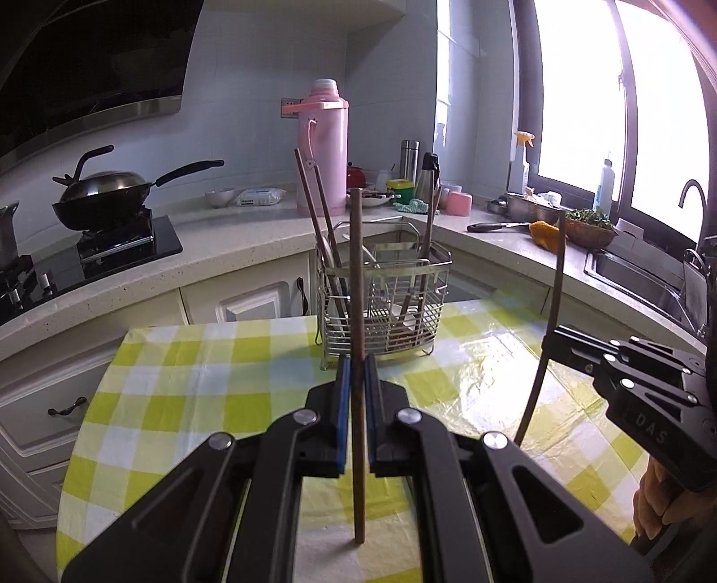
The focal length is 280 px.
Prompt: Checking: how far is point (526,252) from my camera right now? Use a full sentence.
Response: Judging by eye, point (526,252) is 54.4 centimetres from the camera.

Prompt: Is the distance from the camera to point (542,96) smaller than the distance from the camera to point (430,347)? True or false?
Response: false

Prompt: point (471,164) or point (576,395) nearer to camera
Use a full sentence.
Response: In this photo, of point (471,164) and point (576,395), the one closer to the camera is point (576,395).

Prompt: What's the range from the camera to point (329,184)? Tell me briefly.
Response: Point (329,184) has a depth from the camera of 66.1 centimetres.

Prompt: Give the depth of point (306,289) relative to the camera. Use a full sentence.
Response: In this image, the depth of point (306,289) is roughly 65.6 centimetres.

